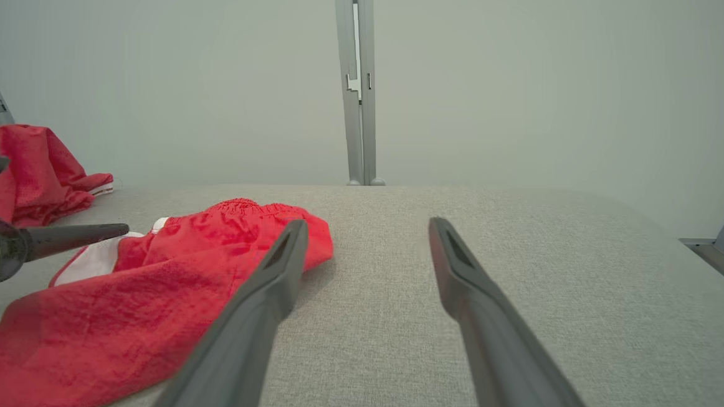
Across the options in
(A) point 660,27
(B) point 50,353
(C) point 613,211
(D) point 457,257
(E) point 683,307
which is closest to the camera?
(D) point 457,257

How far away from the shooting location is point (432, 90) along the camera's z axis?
0.63m

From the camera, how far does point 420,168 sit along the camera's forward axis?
0.72 m

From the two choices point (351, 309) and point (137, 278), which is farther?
point (351, 309)

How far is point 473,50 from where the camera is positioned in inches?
23.11

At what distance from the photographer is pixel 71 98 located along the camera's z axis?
673 millimetres

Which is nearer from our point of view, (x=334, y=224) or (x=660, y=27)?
(x=334, y=224)

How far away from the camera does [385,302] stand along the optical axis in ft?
0.81

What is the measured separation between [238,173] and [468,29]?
0.58 meters

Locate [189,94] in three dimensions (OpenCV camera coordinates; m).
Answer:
(-0.376, -0.238, 0.656)

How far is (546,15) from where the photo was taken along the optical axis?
1.785 ft

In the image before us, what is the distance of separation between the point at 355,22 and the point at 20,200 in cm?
56.7

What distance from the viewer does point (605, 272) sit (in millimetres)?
275

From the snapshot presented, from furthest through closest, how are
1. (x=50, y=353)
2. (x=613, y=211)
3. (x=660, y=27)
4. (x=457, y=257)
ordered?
(x=660, y=27), (x=613, y=211), (x=50, y=353), (x=457, y=257)

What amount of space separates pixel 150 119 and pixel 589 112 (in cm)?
95.3

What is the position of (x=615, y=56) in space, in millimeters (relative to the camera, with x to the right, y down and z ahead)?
(474, -275, 563)

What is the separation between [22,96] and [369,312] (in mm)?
986

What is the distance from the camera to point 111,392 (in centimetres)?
17.9

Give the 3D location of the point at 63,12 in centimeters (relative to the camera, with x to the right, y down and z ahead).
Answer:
(-61.3, -39.4, 58.4)

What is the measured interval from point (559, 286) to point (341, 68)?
53.6cm

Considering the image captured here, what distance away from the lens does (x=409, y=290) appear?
0.844 ft

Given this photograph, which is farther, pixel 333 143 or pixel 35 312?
pixel 333 143

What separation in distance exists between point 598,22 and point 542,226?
0.46 metres
